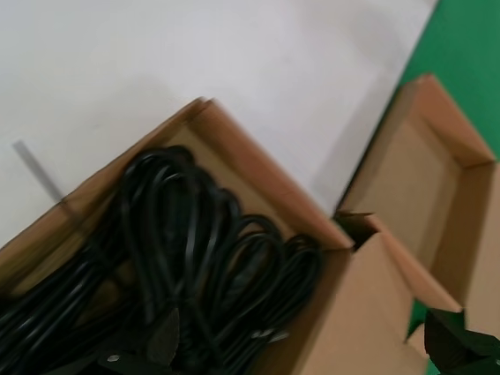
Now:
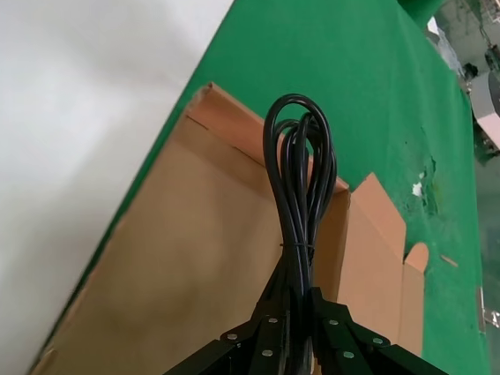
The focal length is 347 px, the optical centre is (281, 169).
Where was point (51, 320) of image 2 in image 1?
[346, 180]
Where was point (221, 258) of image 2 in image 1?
[412, 182]
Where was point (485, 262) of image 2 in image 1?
out of view
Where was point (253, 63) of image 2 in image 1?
[435, 65]
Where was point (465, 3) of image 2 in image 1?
out of view
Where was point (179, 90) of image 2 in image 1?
[398, 75]
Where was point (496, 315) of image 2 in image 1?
out of view
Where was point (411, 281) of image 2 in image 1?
out of view
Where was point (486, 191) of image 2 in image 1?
out of view
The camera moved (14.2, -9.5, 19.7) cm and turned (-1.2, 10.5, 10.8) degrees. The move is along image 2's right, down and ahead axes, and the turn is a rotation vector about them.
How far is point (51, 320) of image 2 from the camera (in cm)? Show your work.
In image 1: (346, 180)
Lens distortion: small
Without the rotation = (346, 180) rotated by (1.2, -10.5, -10.8) degrees = (282, 166)
Parallax in x = 282 - 51 = 231 px
Pixels from centre = 282 - 281 = 1 px
Depth = (focal length × move right - pixels from centre × move ahead) / parallax = (347 × 14.2 - 1 × 19.7) / 231 = (4927.4 - 19.7) / 231 = 4907.7 / 231 = 21.2 cm
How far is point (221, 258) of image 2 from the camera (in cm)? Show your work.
In image 1: (412, 182)
Lens distortion: small
Without the rotation = (412, 182) rotated by (1.2, -10.5, -10.8) degrees = (343, 157)
Parallax in x = 343 - 221 = 122 px
Pixels from centre = 343 - 281 = 62 px
Depth = (focal length × move right - pixels from centre × move ahead) / parallax = (347 × 14.2 - 62 × 19.7) / 122 = (4927.4 - 1221.4) / 122 = 3706 / 122 = 30.4 cm
